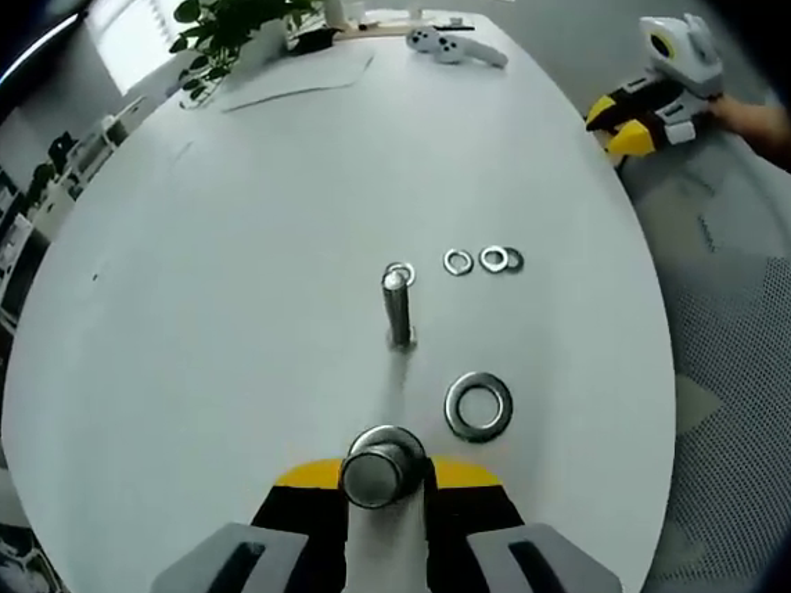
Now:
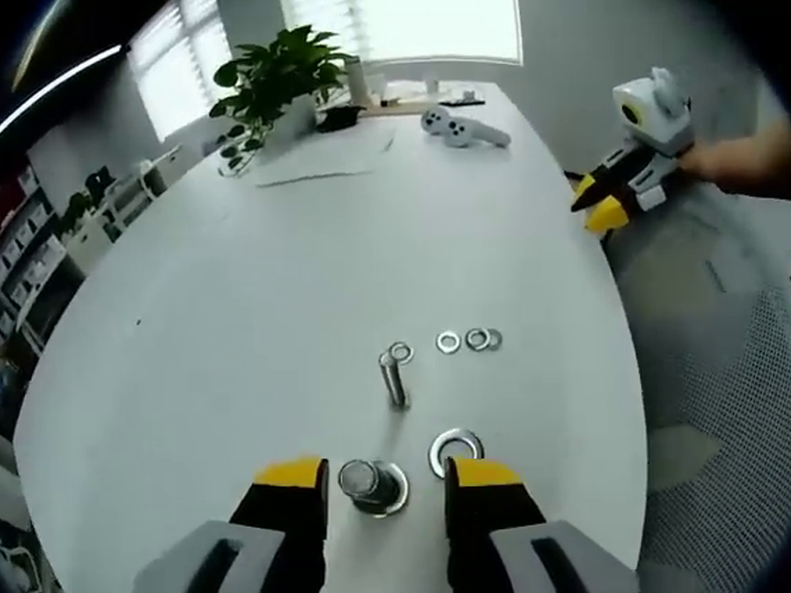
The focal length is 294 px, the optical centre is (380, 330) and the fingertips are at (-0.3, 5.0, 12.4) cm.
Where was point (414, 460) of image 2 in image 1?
[428, 414]
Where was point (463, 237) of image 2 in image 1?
[464, 146]
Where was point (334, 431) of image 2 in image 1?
[336, 384]
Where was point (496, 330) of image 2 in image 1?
[514, 249]
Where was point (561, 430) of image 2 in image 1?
[593, 372]
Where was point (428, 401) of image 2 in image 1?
[438, 334]
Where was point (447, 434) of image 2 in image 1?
[466, 379]
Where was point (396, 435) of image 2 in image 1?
[402, 382]
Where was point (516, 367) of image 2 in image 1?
[539, 294]
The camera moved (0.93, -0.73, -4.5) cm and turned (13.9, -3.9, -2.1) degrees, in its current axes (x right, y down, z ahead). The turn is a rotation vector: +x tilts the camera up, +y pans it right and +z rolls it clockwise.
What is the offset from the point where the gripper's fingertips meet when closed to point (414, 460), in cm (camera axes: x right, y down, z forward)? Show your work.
In image 1: (428, 414)
Lens distortion: too large to triangulate
Depth by eye ≈ 17.6 cm
Right of the camera ≈ 2.2 cm
Down from the camera ≈ 8.4 cm
From the fingertips = (right, down, depth) − fingertips = (2.2, 8.4, 17.6) − (-0.3, 5.0, 12.4) = (2.5, 3.4, 5.2) cm
Would the fingertips close on that exact spot? no
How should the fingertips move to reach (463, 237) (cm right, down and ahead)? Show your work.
In image 1: (464, 146)
Lens distortion: too large to triangulate
Depth by eye ≈ 29.4 cm
Right of the camera ≈ 8.8 cm
Down from the camera ≈ -9.9 cm
From the fingertips = (right, down, depth) − fingertips = (8.8, -9.9, 29.4) − (-0.3, 5.0, 12.4) = (9.1, -14.9, 17.0) cm
Would the fingertips close on that exact spot? no
